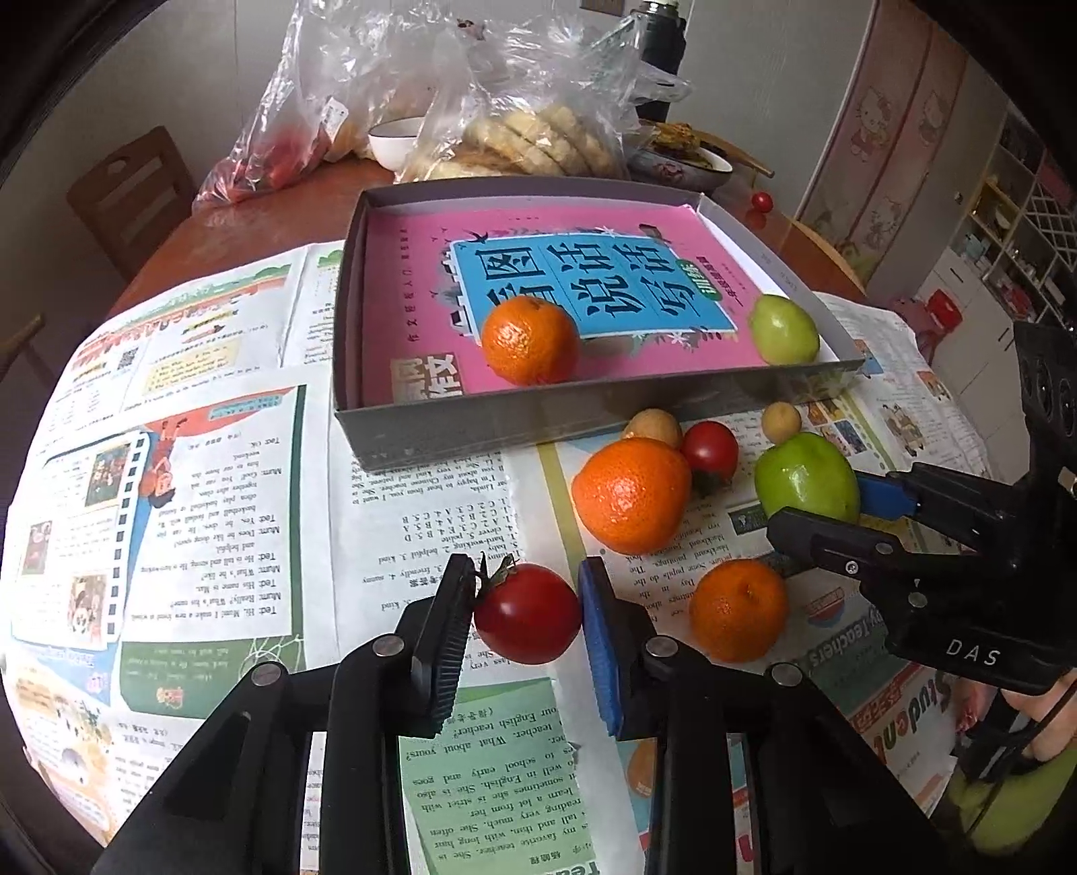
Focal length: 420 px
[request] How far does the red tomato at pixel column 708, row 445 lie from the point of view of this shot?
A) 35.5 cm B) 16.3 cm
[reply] B) 16.3 cm
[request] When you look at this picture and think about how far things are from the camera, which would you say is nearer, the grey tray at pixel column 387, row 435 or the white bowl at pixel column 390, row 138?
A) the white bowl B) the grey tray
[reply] B) the grey tray
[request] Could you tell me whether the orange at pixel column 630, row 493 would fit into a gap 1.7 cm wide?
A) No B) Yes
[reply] A) No
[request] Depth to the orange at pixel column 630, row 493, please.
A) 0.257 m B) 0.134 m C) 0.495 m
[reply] B) 0.134 m
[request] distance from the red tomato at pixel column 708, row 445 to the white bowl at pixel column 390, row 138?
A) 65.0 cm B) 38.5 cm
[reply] B) 38.5 cm
